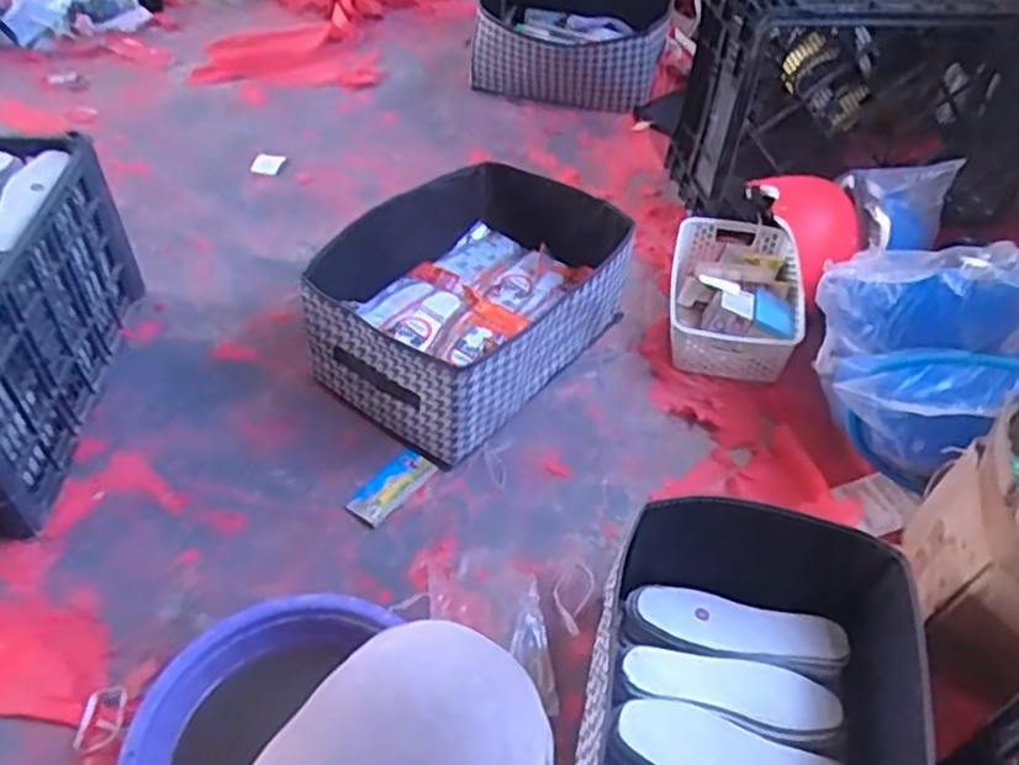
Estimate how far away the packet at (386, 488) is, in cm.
104.7
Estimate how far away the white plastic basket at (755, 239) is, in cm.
127.0
